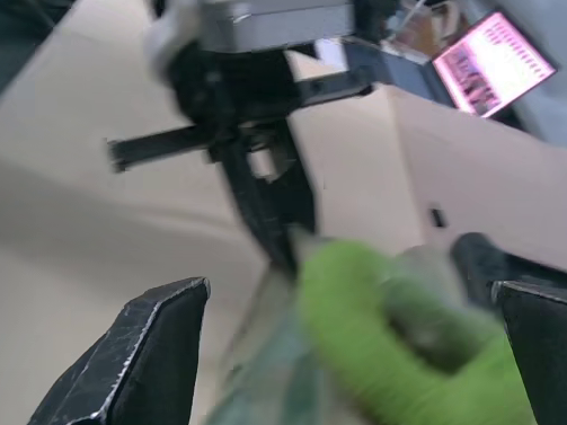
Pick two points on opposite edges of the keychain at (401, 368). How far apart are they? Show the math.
Actual size ≈ 3.6 cm
Edges: (371, 416), (449, 296)
Size in pixels = √((449 - 371)² + (416 - 296)²) = 143 px
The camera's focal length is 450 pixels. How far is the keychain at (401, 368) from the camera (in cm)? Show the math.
Depth = focal length × actual size / size in pixels = 450 × 3.6 / 143 = 11.3 cm
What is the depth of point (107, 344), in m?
0.067
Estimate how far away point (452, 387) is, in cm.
10.4
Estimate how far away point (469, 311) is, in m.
0.113
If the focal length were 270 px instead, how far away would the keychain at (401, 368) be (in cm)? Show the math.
Depth = focal length × actual size / size in pixels = 270 × 3.6 / 143 = 6.8 cm
